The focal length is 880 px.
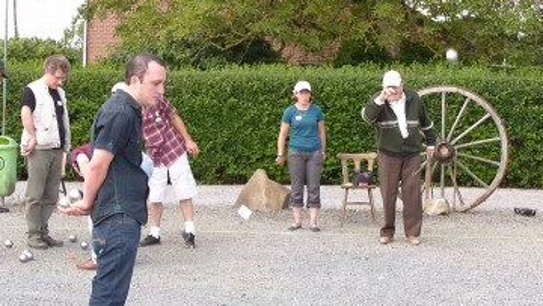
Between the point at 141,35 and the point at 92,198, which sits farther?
the point at 141,35

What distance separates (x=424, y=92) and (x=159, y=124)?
4.79m

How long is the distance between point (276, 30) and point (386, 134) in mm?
7609

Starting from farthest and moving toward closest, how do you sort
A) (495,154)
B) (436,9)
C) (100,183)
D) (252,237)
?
(436,9)
(495,154)
(252,237)
(100,183)

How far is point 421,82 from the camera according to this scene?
13891mm

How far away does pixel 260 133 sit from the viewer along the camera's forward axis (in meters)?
14.2

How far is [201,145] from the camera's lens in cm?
1425

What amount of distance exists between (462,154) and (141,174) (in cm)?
882

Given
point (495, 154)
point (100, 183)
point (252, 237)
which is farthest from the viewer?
point (495, 154)

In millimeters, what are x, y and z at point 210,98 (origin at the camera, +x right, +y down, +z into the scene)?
(-982, -876, 14277)

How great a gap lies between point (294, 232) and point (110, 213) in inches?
219

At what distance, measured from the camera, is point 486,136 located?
44.3ft

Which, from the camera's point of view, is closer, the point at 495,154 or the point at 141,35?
the point at 495,154

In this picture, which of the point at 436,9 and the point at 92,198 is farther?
the point at 436,9

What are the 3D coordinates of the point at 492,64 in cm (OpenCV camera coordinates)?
(415, -167, 1637)

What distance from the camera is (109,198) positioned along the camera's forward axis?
4.31m

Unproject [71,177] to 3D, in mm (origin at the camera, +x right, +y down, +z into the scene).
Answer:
(-3175, 382, 14244)

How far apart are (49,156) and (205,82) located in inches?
248

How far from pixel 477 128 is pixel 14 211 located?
6835 mm

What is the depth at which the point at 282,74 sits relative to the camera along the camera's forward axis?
14.3 meters

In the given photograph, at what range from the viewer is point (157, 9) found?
16.9 metres

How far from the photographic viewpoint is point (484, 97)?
45.6 ft

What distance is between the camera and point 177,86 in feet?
46.9
